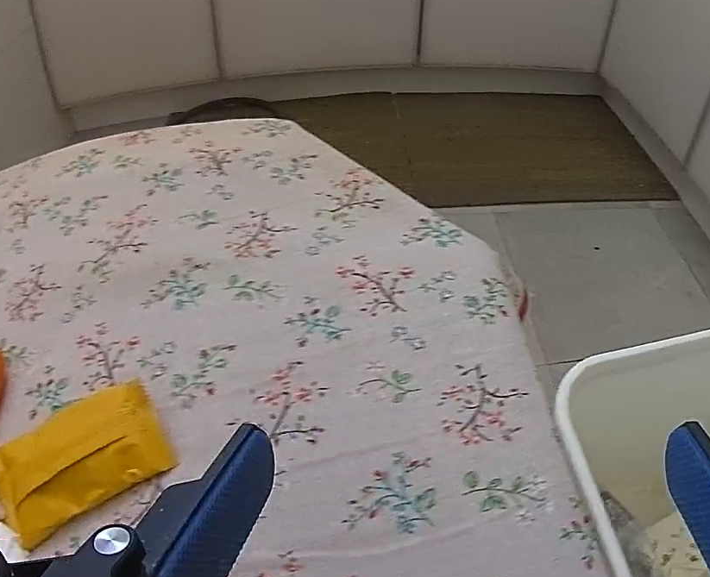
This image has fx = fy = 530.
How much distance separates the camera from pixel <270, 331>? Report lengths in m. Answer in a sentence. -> I'd estimate 0.349 meters.
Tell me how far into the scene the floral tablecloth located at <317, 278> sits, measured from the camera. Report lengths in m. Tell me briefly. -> Roughly 0.378 meters from the viewpoint.
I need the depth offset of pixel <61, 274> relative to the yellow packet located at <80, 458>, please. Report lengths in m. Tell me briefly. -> by 0.119 meters
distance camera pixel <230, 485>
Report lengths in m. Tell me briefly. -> Maybe 0.093 meters.
